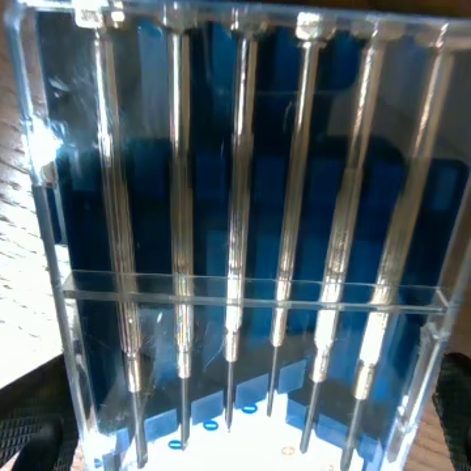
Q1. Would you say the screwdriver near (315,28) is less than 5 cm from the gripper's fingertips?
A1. no

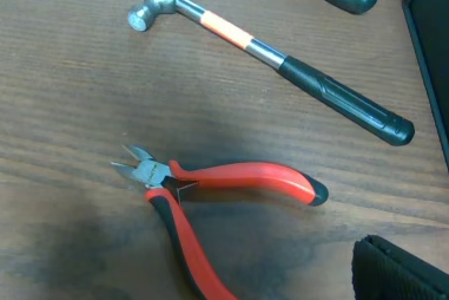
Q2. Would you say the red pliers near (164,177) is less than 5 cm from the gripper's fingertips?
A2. no

